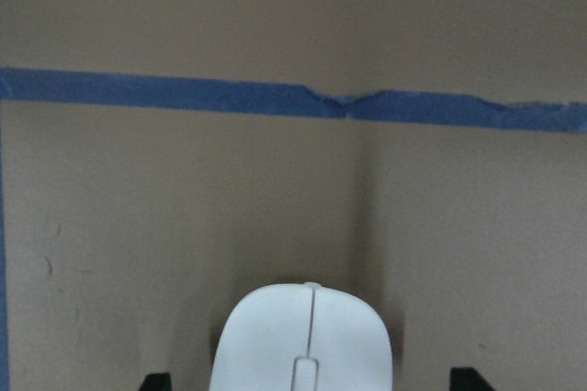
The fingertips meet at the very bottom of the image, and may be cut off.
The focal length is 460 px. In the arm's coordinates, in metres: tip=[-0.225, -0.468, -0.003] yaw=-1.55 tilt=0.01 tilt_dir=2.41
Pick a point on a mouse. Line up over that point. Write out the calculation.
Mouse: pixel (301, 375)
Spot straight below the gripper: (308, 383)
Error right in the picture ≈ -0.003 m
Error up in the picture ≈ 0.012 m
Picture right, in the arm's axes = (cos(yaw), sin(yaw)) = (cos(-1.55), sin(-1.55)) = (0.021, -1.000)
Picture up, in the arm's axes = (-sin(yaw), cos(yaw)) = (1.000, 0.021)
Move = error right × picture right + error up × picture up = -0.003 × (0.021, -1.000) + 0.012 × (1.000, 0.021) = (0.012, 0.003) m
Target = tip + move = (-0.225, -0.468) + (0.012, 0.003) = (-0.213, -0.465) m
Distance to move = √(0.012² + 0.003²) = 0.012 m
Lined up before moving (within 0.02 m)? 0.012 < 0.02, so yes
